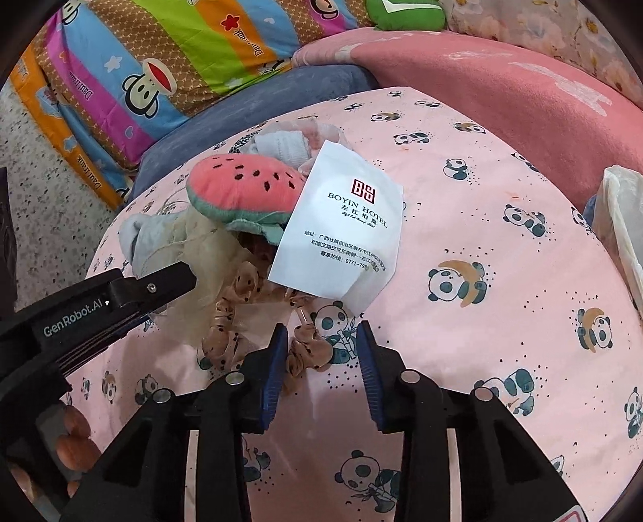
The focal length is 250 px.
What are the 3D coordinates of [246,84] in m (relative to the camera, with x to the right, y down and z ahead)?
(-0.287, -0.696, 0.710)

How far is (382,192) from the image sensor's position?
0.153 m

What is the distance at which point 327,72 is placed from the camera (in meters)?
0.527

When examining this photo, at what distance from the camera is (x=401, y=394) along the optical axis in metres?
0.070

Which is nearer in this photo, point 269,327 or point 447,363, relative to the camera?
point 447,363

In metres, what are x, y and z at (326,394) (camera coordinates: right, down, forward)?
(0.002, 0.061, 0.112)

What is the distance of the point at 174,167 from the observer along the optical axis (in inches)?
18.07

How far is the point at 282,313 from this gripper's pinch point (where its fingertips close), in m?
0.031

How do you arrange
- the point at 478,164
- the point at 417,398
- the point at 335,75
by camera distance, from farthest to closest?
the point at 335,75, the point at 478,164, the point at 417,398

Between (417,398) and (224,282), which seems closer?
(417,398)

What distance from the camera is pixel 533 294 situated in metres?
0.103

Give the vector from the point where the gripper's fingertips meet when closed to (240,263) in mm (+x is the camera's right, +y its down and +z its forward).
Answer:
(-49, -41, 9)

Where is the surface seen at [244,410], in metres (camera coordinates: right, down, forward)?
(-0.024, 0.043, 0.065)

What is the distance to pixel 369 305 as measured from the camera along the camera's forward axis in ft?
0.433

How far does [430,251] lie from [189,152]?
21.85 inches

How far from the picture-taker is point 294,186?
0.417ft

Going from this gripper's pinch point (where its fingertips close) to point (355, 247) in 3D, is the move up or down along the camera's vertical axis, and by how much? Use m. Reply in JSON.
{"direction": "up", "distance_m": 0.048}

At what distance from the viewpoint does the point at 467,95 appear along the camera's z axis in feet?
1.034

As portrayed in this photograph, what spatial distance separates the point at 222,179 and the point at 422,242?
0.389ft

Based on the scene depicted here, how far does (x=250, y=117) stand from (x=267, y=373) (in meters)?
0.589

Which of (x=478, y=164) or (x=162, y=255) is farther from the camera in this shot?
(x=478, y=164)

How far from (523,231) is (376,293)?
111 millimetres

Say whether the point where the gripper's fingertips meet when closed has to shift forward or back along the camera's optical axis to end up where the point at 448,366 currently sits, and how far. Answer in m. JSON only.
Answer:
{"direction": "back", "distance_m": 0.027}

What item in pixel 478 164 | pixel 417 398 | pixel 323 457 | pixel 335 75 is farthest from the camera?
pixel 335 75

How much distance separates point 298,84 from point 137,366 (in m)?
0.701

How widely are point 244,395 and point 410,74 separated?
613 millimetres

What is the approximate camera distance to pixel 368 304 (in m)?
0.131
